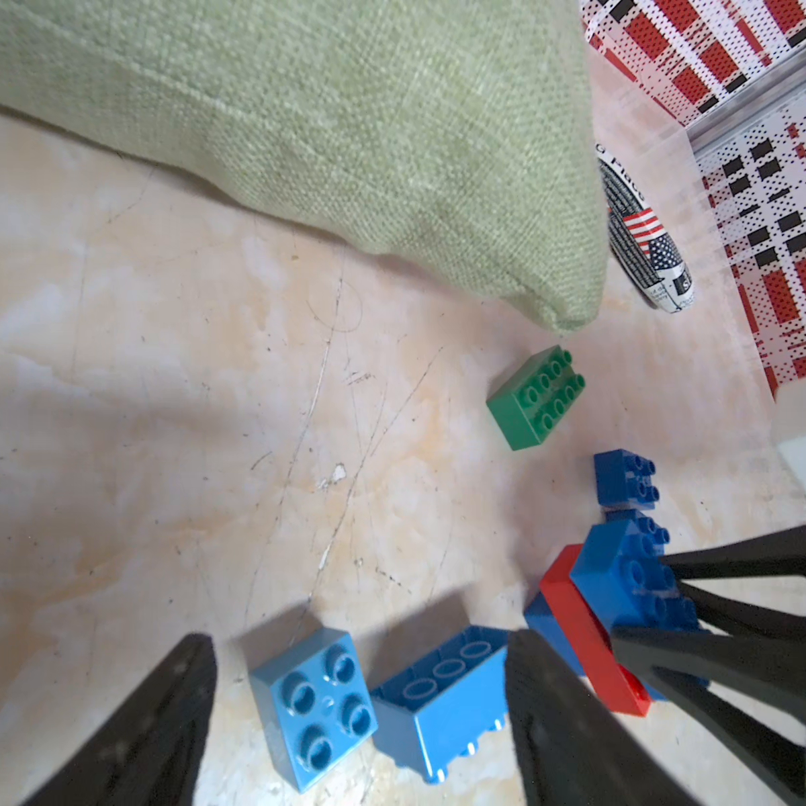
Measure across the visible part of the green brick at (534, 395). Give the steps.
Physical size ≈ 3.5 cm
Edge pixels: (513, 373), (559, 420)
Size in the image = √((559 - 513)² + (420 - 373)²) = 66 px
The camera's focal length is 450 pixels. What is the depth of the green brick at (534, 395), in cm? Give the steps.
Depth = focal length × physical size / size in the image = 450 × 3.5 / 66 = 23.9 cm
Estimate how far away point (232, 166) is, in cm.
12.8
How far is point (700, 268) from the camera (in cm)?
52.3
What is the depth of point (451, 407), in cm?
24.0
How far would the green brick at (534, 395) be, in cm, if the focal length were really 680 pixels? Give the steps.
Depth = focal length × physical size / size in the image = 680 × 3.5 / 66 = 36.1 cm
